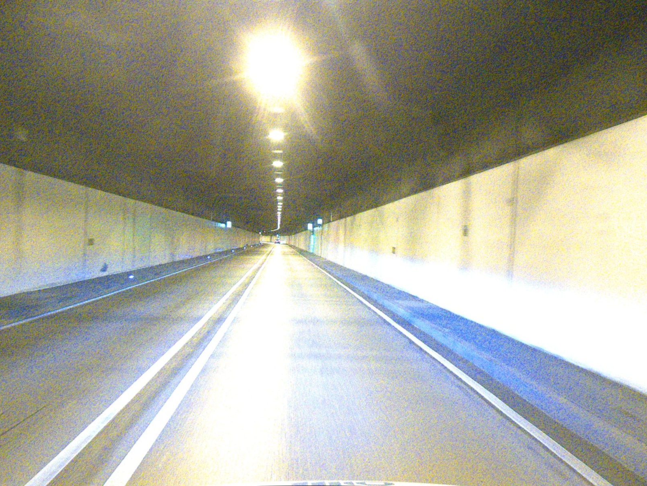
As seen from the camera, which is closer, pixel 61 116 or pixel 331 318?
pixel 331 318

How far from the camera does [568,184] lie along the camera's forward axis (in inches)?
331

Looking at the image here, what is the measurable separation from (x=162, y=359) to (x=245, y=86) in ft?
28.2

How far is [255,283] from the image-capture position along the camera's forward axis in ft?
73.8

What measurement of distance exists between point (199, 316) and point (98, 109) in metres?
8.17

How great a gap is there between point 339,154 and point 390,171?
16.6 ft

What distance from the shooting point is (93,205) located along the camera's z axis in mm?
20110

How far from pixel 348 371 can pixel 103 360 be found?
3.07 m

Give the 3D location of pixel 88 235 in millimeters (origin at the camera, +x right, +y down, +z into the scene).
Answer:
(-7158, -233, 19758)

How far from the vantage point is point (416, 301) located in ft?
49.7

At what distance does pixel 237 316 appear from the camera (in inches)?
513

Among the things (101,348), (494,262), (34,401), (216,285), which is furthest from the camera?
(216,285)

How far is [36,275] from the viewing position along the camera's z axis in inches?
615

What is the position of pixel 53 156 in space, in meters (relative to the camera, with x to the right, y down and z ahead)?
(-6.88, -2.09, 16.50)

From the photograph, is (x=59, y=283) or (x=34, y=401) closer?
(x=34, y=401)

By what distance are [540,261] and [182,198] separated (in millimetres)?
31779

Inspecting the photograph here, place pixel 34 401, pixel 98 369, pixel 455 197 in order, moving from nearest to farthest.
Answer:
pixel 34 401 → pixel 98 369 → pixel 455 197

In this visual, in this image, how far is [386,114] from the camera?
60.8ft

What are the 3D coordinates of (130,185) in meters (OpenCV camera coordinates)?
(-7.45, -2.12, 25.07)

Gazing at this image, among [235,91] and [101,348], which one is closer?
[101,348]

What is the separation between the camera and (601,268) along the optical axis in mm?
7483

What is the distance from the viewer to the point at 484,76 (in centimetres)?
1221

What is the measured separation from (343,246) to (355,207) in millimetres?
5704
